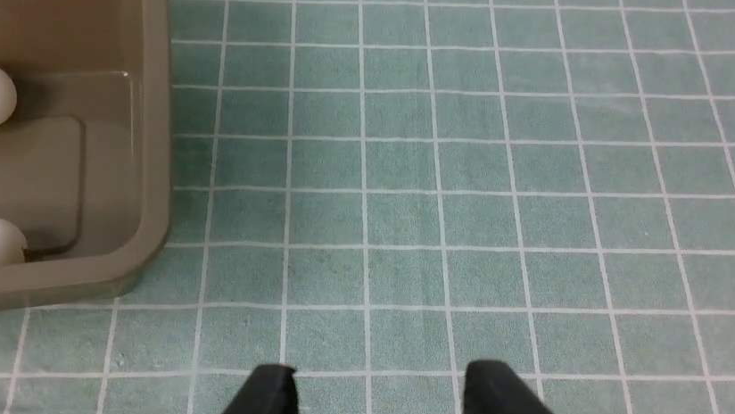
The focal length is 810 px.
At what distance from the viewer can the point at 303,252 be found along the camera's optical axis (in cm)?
48.8

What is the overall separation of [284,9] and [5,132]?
20.8cm

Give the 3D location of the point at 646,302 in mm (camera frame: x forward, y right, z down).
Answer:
(483, 165, 57)

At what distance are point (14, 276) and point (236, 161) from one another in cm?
17.5

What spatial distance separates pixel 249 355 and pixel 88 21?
0.784 feet

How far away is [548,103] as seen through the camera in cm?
55.5

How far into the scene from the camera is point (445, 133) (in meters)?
0.54

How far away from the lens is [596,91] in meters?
0.56

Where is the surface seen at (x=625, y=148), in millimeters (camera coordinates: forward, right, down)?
(539, 170, -39)

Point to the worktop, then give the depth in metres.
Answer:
(480,172), 0.524 metres

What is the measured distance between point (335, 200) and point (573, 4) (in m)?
0.24

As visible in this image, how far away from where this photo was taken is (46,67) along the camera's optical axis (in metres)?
0.54

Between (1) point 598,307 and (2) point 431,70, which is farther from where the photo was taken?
(2) point 431,70

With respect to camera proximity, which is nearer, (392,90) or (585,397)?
(585,397)

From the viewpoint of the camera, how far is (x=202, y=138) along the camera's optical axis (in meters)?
0.53

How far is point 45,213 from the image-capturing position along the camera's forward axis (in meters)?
0.49

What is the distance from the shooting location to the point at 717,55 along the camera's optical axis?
1.912 feet
